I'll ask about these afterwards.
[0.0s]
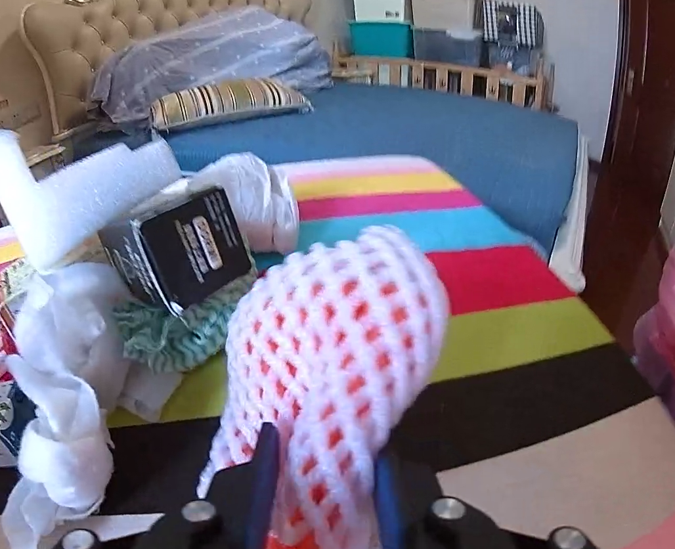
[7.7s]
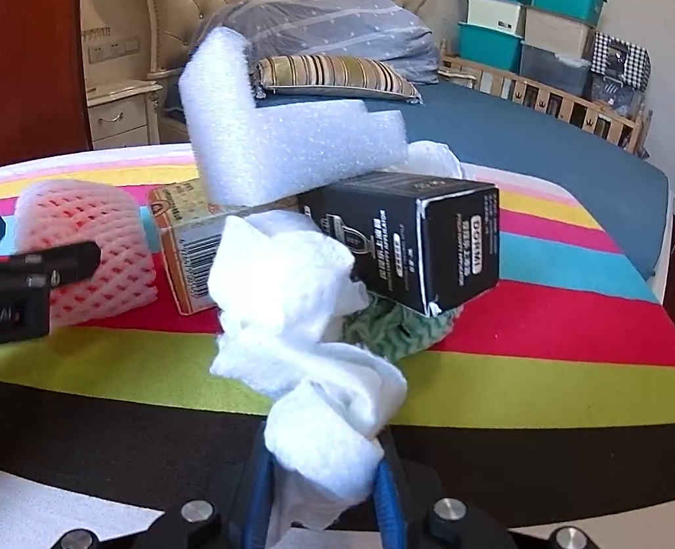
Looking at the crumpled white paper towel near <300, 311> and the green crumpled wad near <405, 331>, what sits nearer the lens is the crumpled white paper towel.
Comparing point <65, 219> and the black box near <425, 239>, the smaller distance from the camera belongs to the black box near <425, 239>.
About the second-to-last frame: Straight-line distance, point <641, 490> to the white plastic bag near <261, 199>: 260 mm.
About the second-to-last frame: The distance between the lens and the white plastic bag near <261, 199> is 249 mm.
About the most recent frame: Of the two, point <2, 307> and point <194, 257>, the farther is point <194, 257>.
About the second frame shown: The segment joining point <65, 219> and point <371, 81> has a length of 1290 mm.
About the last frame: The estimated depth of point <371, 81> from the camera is 1269 mm.
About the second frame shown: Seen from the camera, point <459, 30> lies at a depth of 2944 mm.
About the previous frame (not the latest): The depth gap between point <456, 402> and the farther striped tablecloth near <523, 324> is 44 mm.
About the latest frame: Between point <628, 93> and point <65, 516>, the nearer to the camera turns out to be point <65, 516>.
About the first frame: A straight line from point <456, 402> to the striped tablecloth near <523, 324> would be 75 mm long.
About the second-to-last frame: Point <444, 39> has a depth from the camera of 2736 mm.
